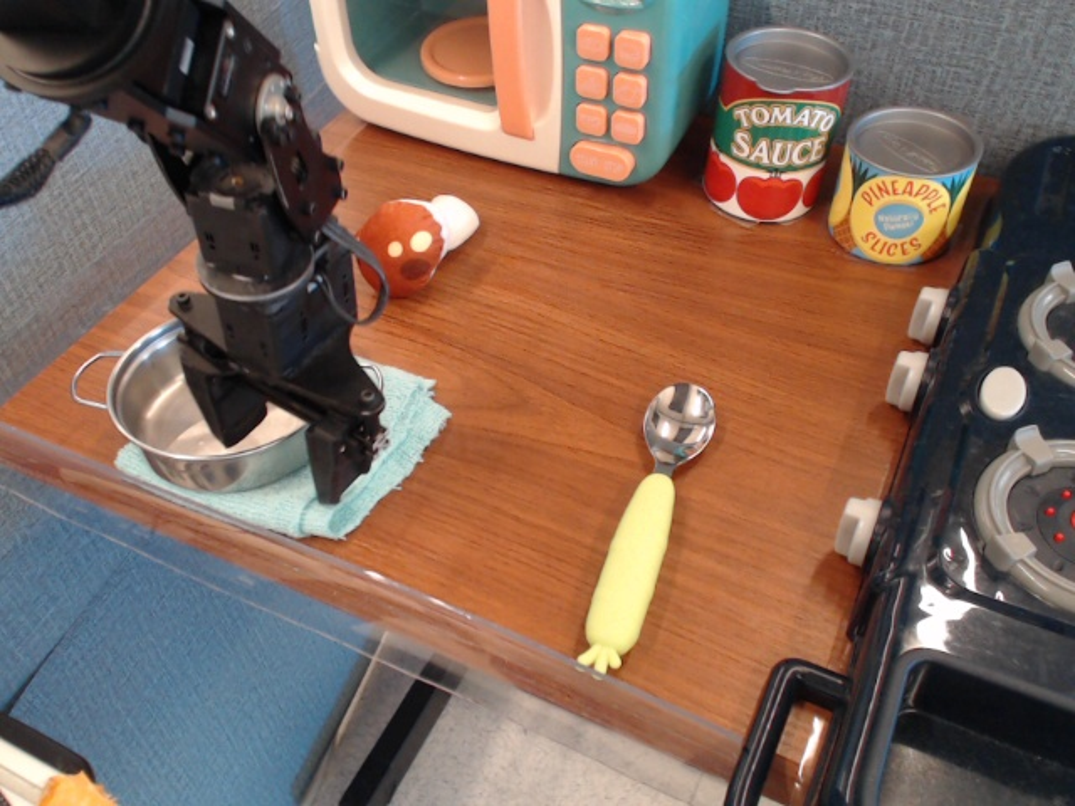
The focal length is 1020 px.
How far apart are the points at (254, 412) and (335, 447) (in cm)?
7.9
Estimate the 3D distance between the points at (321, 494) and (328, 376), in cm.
5.9
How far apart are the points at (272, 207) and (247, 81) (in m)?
0.05
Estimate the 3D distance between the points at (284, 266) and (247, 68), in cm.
8.0
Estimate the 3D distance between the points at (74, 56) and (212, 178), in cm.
10.9
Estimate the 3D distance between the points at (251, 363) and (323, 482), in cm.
5.7
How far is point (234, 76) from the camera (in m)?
0.28
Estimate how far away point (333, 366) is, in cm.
38.5
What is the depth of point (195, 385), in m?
0.41
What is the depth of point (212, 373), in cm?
40.7
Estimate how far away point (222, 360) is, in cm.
40.8
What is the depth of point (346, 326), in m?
0.40
